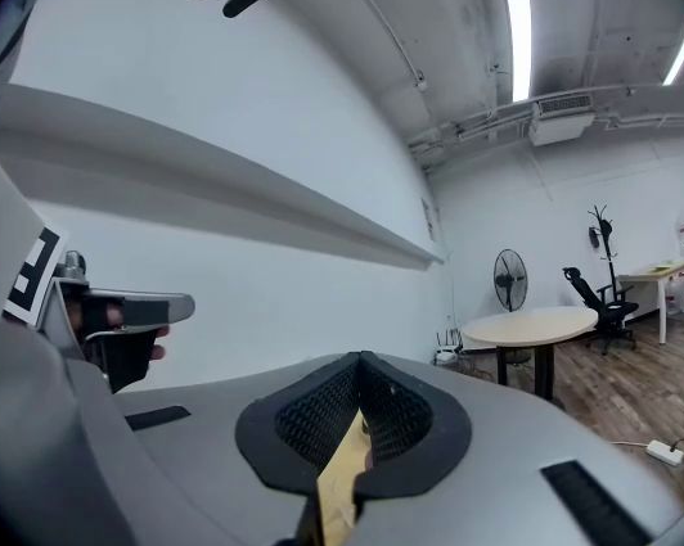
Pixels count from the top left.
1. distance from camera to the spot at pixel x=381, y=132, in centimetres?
approximately 138.3 centimetres
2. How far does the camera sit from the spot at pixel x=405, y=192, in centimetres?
approximately 159.2 centimetres
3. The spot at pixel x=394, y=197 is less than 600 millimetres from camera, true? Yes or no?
no
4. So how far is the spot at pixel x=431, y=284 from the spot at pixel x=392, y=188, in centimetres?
approximately 154.3 centimetres
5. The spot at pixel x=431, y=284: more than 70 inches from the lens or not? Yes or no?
yes
